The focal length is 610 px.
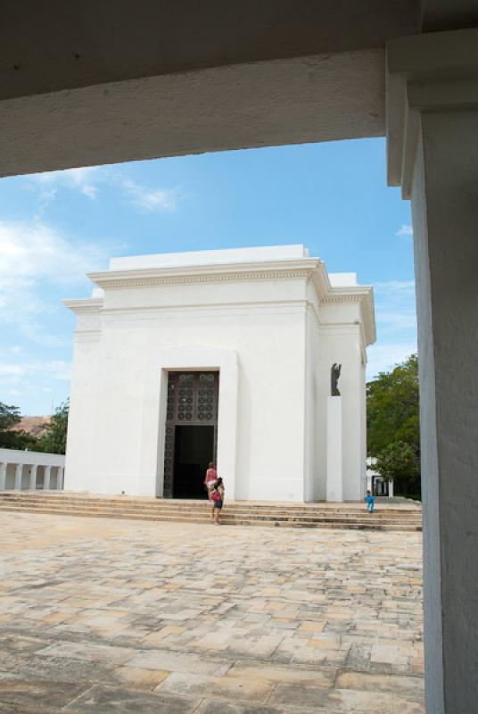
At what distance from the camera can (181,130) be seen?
8.39ft

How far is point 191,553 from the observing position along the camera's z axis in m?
9.09

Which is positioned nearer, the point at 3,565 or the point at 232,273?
the point at 3,565

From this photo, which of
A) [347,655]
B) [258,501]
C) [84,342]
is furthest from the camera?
[84,342]

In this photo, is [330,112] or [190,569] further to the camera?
[190,569]

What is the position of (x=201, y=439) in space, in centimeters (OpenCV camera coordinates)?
(-150, 326, 2394)

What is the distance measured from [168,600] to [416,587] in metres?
2.81

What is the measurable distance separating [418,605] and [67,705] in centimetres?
386

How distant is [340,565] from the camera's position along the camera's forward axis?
822cm

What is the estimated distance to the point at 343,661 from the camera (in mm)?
4004

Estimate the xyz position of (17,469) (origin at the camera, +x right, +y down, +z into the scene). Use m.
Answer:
(-9.66, 4.92, 26.44)

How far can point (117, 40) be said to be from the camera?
2.29 meters

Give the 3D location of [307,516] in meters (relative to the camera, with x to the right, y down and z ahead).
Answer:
(1.61, 3.76, 14.32)

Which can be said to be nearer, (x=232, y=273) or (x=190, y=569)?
(x=190, y=569)

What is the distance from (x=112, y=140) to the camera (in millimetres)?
2658

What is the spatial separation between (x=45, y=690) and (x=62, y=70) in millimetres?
3038

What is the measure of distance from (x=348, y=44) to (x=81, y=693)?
3.30 meters

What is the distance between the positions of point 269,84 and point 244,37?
0.59 feet

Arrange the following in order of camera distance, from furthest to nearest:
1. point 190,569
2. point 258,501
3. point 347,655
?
point 258,501 > point 190,569 > point 347,655

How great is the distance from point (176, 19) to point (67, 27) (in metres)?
0.44

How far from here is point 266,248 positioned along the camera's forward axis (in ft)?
63.0

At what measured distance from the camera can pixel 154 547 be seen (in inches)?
383

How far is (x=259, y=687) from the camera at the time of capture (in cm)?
343
